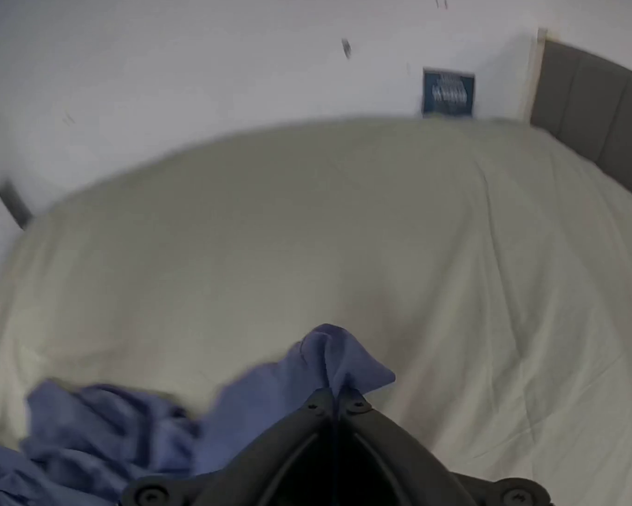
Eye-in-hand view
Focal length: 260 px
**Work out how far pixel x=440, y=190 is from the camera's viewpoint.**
13.7 inches

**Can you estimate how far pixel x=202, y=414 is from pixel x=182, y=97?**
32.3 inches

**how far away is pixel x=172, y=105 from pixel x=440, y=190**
30.9 inches

